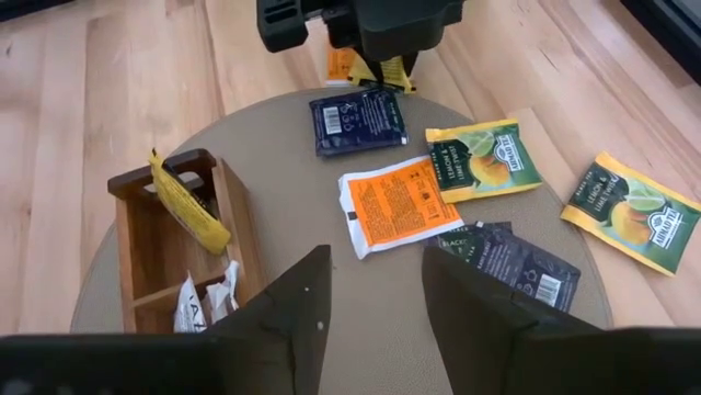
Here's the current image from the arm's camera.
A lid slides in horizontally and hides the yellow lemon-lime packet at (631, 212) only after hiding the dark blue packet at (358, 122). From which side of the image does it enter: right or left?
left
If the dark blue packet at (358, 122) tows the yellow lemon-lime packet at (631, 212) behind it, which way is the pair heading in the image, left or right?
left
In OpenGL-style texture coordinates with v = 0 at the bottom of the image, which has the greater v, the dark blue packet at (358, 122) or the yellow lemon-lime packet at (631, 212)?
the dark blue packet
